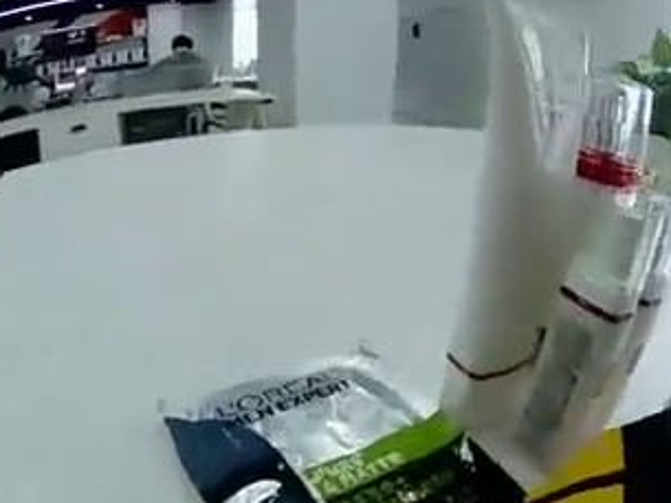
**Question:** I'm trying to tell which is farther from the camera, the white table at (53, 352) or pixel (58, 117).
[a] pixel (58, 117)
[b] the white table at (53, 352)
**Answer:** a

**Question:** I'm trying to tell which is farther from the camera, pixel (377, 102) or pixel (610, 387).
[a] pixel (610, 387)
[b] pixel (377, 102)
**Answer:** b

**Question:** I'm trying to tell which is farther from the camera, pixel (331, 150) or pixel (51, 389).
[a] pixel (51, 389)
[b] pixel (331, 150)
**Answer:** b

**Question:** I'm trying to tell which is farther from the camera, pixel (621, 113) or pixel (20, 64).
[a] pixel (20, 64)
[b] pixel (621, 113)
**Answer:** a

